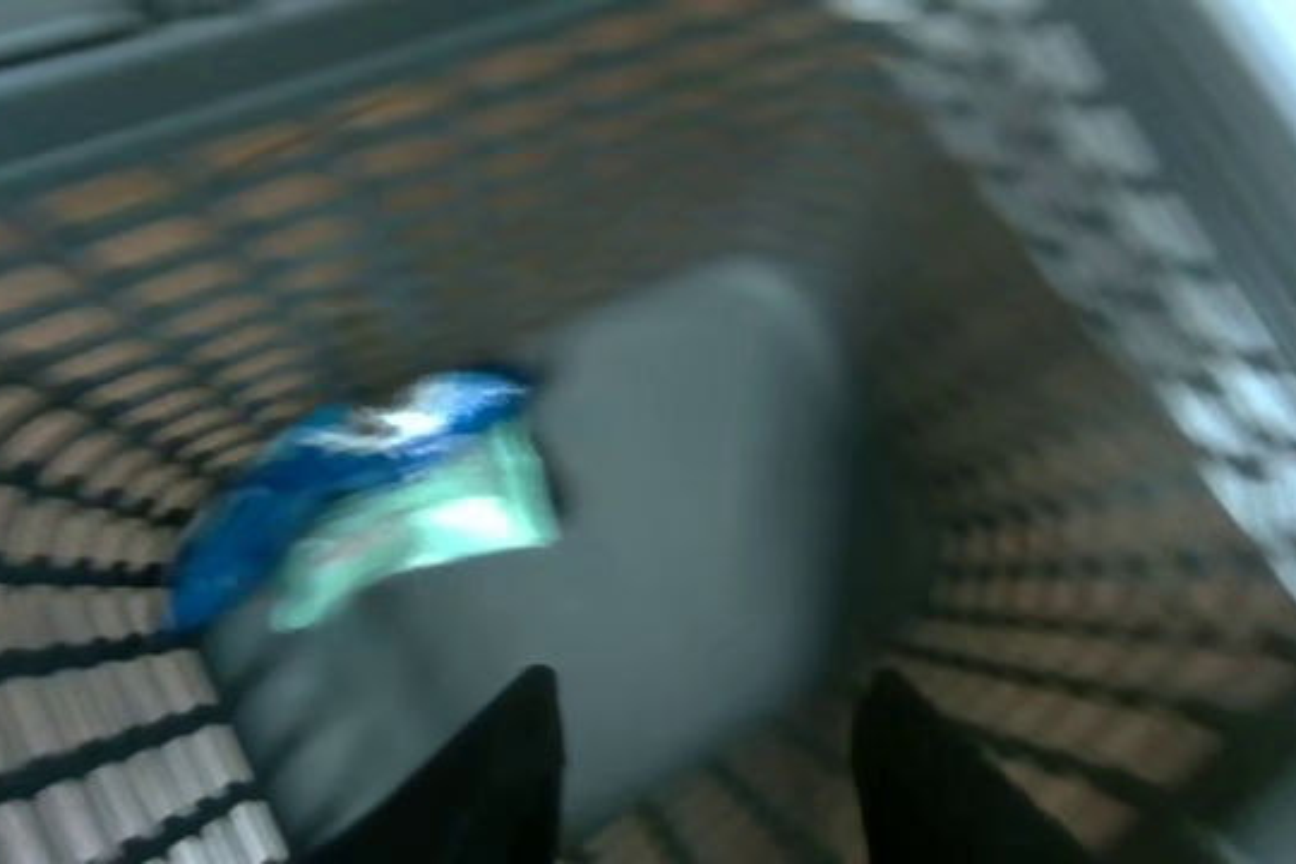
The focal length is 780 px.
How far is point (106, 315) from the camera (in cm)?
23.1
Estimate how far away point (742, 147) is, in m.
0.344
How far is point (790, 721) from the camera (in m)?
0.374
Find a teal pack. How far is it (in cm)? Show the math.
Location: (471, 512)
Edges: (281, 567), (544, 476)
Size in pixels = √((544 − 281)² + (567 − 476)²) = 278 px
Real size ≈ 12.7 cm
Depth = focal length × real size / size in pixels = 780 × 12.7 / 278 = 35.6 cm
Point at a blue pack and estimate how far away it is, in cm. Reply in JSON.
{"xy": [349, 452], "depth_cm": 34.0}
